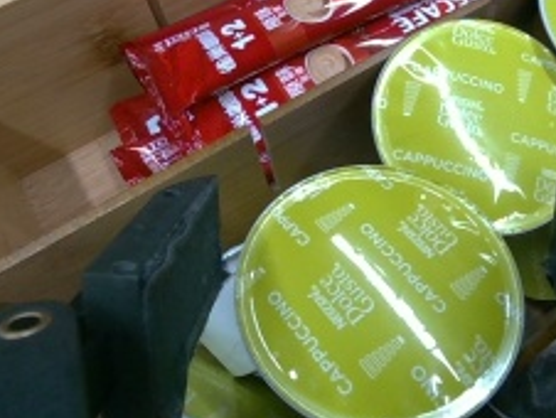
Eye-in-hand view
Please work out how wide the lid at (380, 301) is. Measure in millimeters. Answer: 52 millimeters
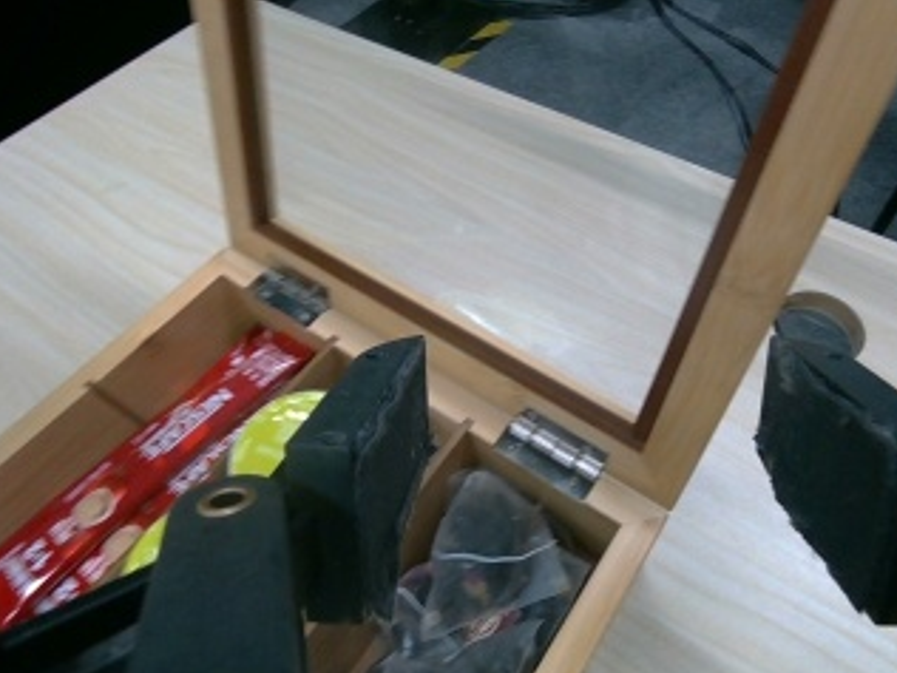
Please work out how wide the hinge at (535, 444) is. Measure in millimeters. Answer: 19 millimeters
